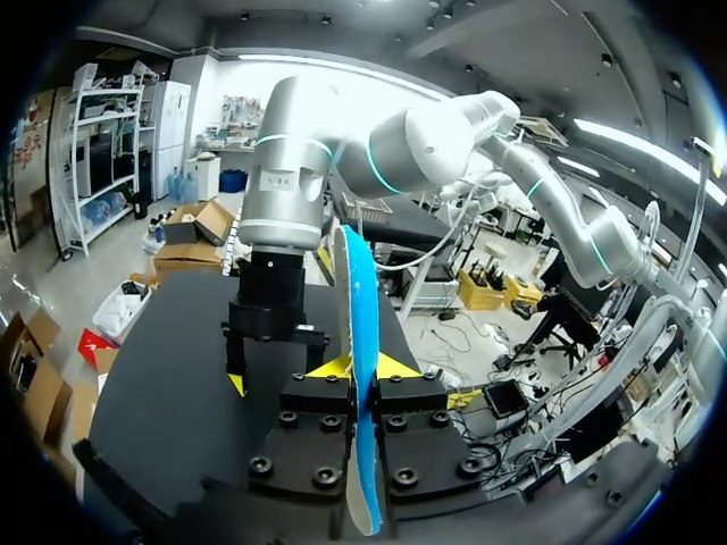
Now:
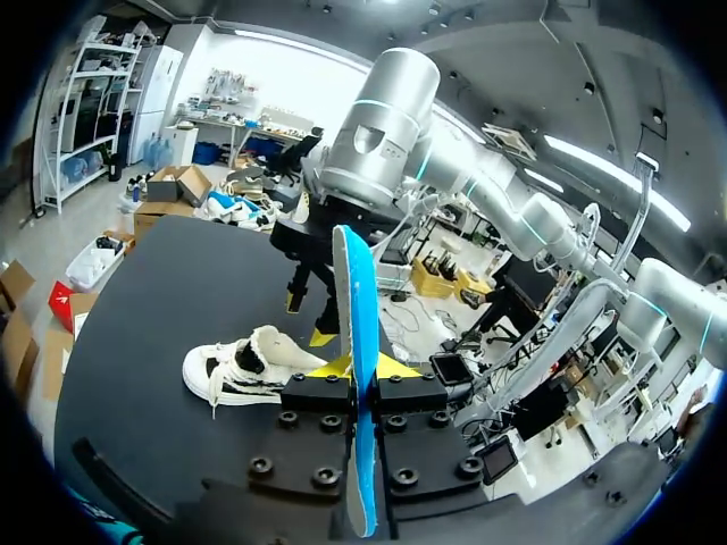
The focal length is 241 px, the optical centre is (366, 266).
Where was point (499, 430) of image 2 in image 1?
[551, 458]
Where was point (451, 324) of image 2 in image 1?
[503, 337]
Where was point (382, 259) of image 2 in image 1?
[427, 278]
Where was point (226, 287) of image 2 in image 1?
hidden
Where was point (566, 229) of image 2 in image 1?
[636, 248]
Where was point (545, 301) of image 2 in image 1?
[601, 310]
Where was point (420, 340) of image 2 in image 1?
[472, 361]
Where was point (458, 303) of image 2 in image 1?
[509, 314]
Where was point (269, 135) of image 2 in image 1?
hidden
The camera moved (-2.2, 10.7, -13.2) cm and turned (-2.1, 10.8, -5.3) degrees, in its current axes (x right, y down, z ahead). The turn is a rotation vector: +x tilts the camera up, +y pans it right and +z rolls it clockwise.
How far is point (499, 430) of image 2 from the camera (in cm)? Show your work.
Same point in image 1: (551, 458)
Lens distortion: too large to triangulate
Estimated depth ≈ 90.7 cm
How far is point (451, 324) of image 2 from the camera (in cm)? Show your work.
Same point in image 1: (503, 337)
Lens distortion: too large to triangulate
Estimated depth ≈ 225.1 cm
